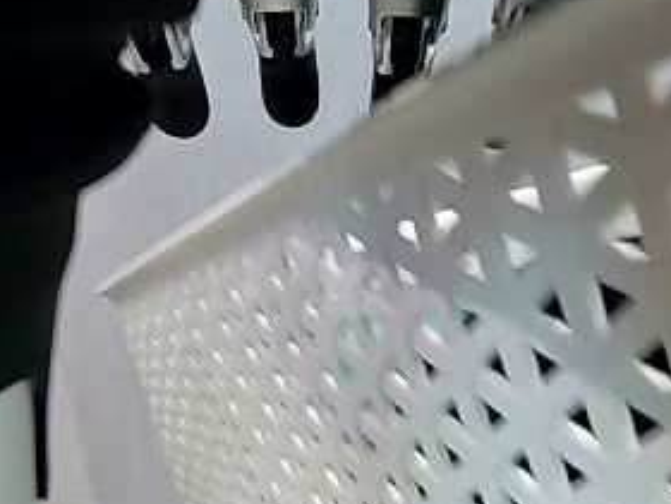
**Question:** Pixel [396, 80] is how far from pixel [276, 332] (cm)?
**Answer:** Estimated: 6.8cm.

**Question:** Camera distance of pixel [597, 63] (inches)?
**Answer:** Its depth is about 3.8in.

